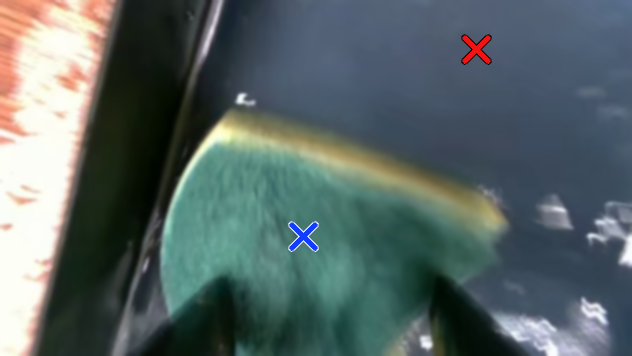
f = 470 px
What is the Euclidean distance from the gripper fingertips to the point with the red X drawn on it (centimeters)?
about 6.8 centimetres
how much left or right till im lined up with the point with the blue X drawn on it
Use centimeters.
0.5 centimetres left
